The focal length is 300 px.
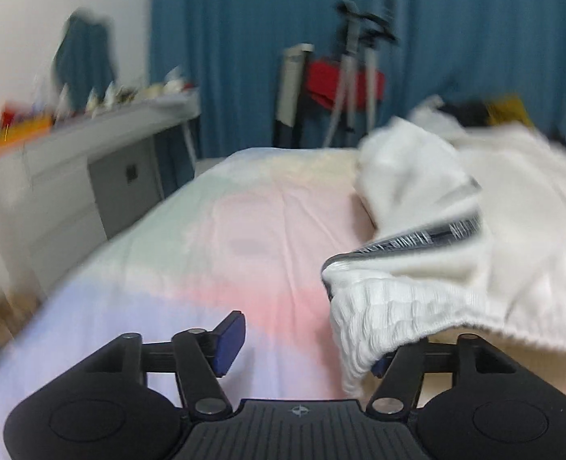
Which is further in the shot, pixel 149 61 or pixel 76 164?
pixel 149 61

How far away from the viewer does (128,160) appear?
1.774 meters

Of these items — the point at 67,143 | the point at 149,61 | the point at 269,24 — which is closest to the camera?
the point at 67,143

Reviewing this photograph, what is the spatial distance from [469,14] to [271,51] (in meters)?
1.087

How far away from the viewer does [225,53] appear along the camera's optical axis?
61.83 inches

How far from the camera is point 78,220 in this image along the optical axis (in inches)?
40.02

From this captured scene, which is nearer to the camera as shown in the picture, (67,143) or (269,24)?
(67,143)

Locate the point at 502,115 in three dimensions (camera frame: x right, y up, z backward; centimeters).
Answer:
(88.3, 48.5, -94.7)

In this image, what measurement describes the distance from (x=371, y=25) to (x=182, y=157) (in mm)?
1402

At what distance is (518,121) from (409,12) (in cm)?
77.8

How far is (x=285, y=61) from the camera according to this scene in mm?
1272

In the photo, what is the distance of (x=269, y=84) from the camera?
1591mm

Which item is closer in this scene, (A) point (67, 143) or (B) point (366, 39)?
(A) point (67, 143)

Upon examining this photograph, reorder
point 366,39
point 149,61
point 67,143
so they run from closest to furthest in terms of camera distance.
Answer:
point 67,143 < point 366,39 < point 149,61

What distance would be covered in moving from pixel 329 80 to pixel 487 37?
0.882 metres

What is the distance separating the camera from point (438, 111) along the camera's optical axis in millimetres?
1155

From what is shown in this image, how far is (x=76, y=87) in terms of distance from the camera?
1.198 m

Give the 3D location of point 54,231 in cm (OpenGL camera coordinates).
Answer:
(-85.5, 0.7, -90.9)

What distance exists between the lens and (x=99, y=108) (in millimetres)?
1082

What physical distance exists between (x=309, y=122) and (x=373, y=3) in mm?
765

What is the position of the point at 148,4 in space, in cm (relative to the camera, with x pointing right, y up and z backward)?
(-90.6, 150.1, -146.7)

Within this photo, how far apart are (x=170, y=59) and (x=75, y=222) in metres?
1.253

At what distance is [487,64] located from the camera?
1119 mm
